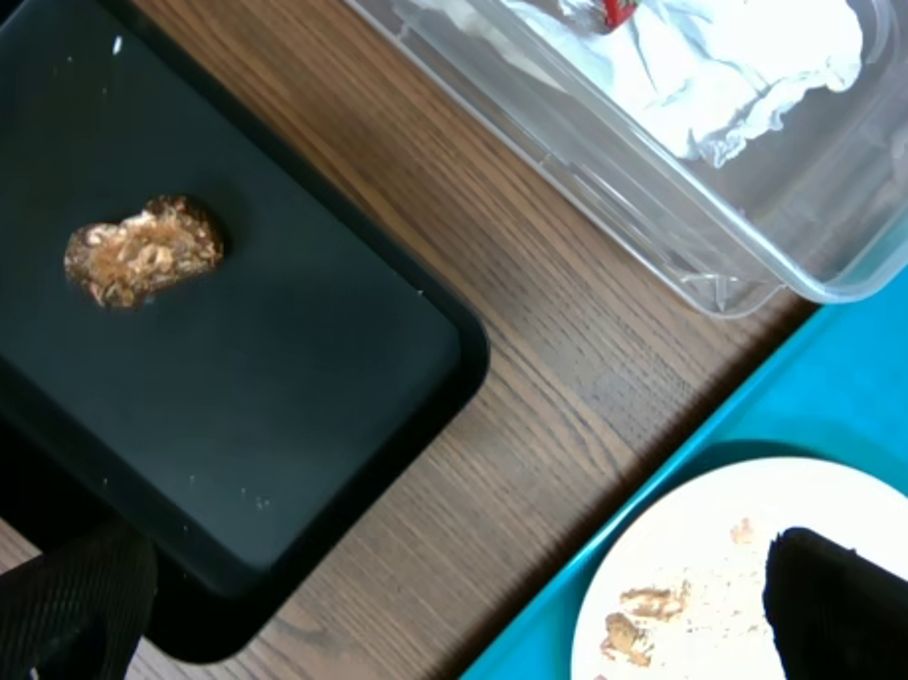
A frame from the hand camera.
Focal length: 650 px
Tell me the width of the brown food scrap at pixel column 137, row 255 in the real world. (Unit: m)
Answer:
~0.032 m.
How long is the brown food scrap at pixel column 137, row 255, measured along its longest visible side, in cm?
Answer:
~6.6 cm.
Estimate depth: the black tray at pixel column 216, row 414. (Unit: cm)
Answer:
~29.6 cm.
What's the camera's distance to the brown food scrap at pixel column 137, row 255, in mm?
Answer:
~272 mm.
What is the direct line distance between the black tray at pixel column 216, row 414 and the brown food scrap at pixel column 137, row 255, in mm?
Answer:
~79 mm.
